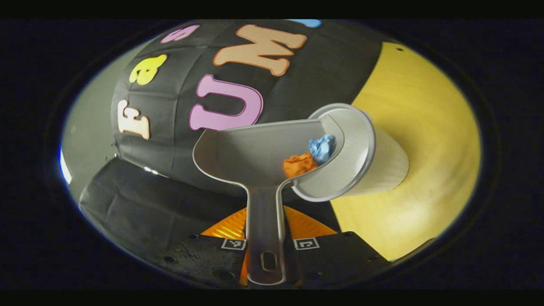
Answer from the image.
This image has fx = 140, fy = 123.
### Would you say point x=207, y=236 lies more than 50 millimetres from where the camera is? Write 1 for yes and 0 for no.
1

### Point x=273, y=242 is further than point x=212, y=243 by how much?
~22 millimetres

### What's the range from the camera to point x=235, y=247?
~60 millimetres

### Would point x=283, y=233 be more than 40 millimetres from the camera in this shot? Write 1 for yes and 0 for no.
1

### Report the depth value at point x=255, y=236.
~87 millimetres

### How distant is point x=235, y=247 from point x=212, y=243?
~15 millimetres

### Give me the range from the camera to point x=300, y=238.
~75 millimetres

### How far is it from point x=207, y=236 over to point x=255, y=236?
~36 millimetres

